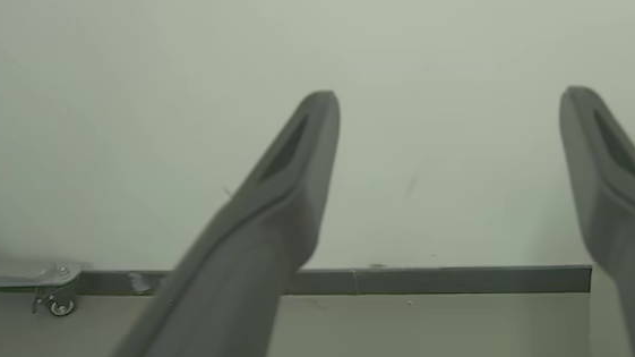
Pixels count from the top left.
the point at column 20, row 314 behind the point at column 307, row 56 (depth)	0.31 m
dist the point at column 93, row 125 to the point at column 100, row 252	0.24 m
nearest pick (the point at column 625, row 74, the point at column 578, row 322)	the point at column 625, row 74
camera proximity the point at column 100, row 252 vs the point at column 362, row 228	the point at column 362, row 228
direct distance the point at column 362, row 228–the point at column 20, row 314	0.61 m
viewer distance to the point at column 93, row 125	0.90 m
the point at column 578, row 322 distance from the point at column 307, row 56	0.54 m
